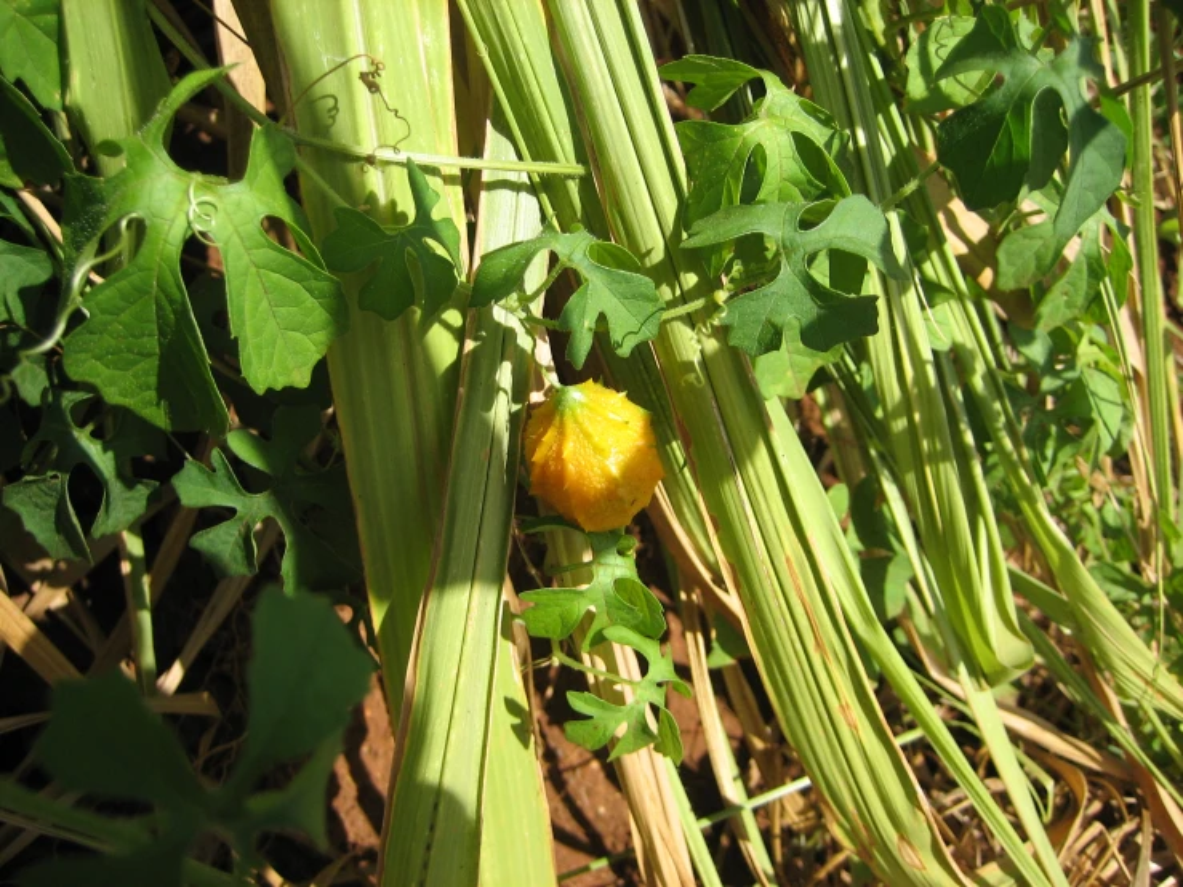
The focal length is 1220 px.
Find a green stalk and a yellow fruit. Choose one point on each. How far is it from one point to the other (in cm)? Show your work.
Green stalk: at (466, 593), depth ≈ 32.2 cm
Yellow fruit: at (593, 455), depth ≈ 31.2 cm
Difference across the image ≈ 4.9 cm
Depth difference = 32.2 - 31.2 = 1.0 cm
Straight-line distance = √(difference across the image² + depth difference²) = √(4.9² + 1.0²) = 5.0 cm
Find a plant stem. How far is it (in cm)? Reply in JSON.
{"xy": [140, 607], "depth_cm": 37.6}
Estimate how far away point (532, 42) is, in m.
0.332
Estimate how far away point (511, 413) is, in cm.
33.5
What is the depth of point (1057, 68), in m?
0.320
